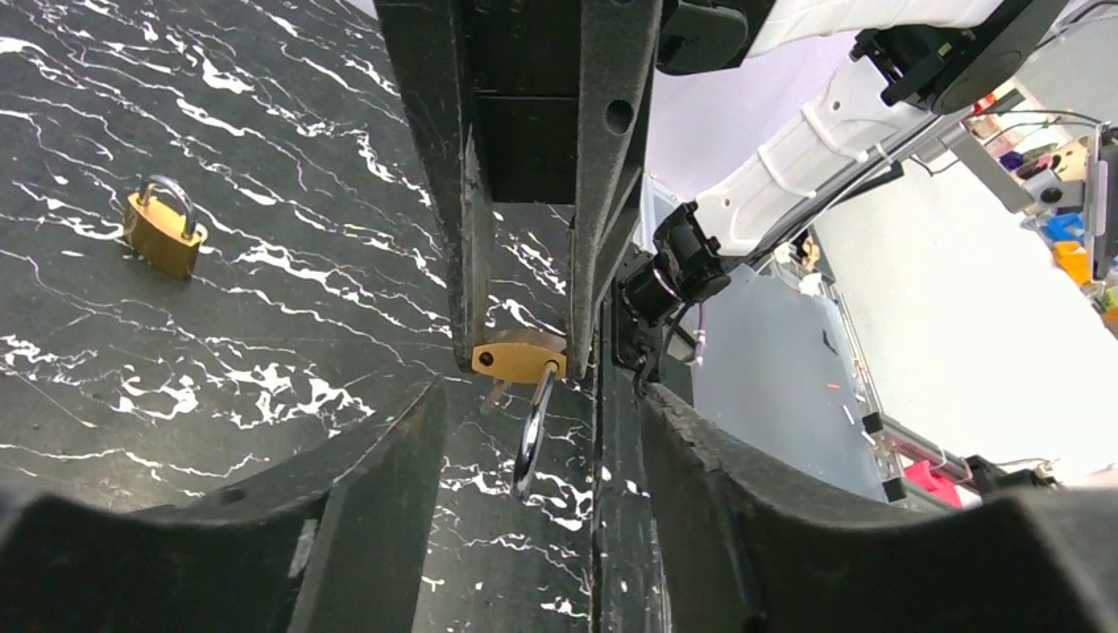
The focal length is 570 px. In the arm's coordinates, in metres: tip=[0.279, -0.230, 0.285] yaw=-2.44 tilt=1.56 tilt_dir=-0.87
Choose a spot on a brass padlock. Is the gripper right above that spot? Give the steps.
Brass padlock: pixel (165, 234)
Spot straight below the gripper: (532, 395)
Offset right in the image ≈ -0.135 m
Offset up in the image ≈ 0.186 m
Image right, in the arm's axes = (cos(yaw), sin(yaw)) = (cos(-2.44), sin(-2.44)) = (-0.764, -0.645)
Image up, in the arm's axes = (-sin(yaw), cos(yaw)) = (0.645, -0.764)
Move = offset right × image right + offset up × image up = -0.135 × (-0.764, -0.645) + 0.186 × (0.645, -0.764) = (0.223, -0.055) m
Target = tip + move = (0.279, -0.230) + (0.223, -0.055) = (0.502, -0.285) m
Length of the move = √(0.223² + (-0.055)²) = 0.230 m
Lined up (within 0.02 m)? 0.230 ≥ 0.02, so no
